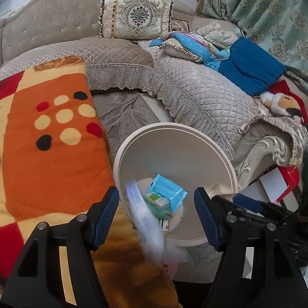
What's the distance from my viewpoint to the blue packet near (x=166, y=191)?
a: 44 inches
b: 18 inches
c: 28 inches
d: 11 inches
b
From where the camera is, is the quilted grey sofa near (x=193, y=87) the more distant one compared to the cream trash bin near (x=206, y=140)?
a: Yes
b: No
a
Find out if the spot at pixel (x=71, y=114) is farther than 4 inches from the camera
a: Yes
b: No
a
